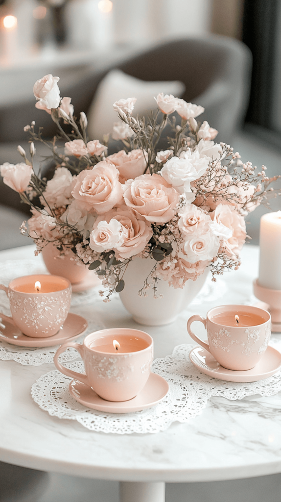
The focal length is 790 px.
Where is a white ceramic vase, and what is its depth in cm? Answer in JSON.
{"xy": [150, 304], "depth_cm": 110.8}
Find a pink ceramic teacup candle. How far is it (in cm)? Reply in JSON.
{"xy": [112, 362], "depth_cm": 88.2}
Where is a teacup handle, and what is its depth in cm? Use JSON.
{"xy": [67, 370], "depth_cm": 93.1}
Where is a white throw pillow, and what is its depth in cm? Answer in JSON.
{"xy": [125, 90], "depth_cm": 273.1}
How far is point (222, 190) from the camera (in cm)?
103.8
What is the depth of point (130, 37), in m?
3.948
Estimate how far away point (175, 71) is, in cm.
280.1
